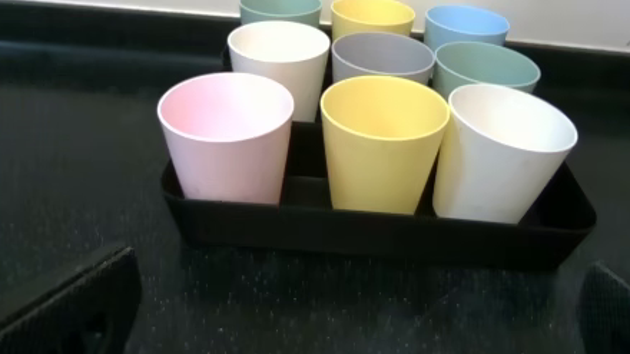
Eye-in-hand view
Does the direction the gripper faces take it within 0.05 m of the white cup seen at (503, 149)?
no
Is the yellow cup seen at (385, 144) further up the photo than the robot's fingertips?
Yes.
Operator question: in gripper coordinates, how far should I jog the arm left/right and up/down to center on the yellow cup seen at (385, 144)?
You'd move 1.7 cm right and 4.0 cm down.
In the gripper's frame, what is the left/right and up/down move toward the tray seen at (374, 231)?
It's 1.3 cm right and 9.9 cm down.
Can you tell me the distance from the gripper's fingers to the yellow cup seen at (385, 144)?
16.1 cm.
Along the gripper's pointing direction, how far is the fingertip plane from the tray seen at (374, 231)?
The tray seen at (374, 231): 15.4 cm.
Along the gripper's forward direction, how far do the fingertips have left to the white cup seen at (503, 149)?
15.6 cm.
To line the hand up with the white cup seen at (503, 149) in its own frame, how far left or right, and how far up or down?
Shift 8.1 cm right and 4.2 cm down.
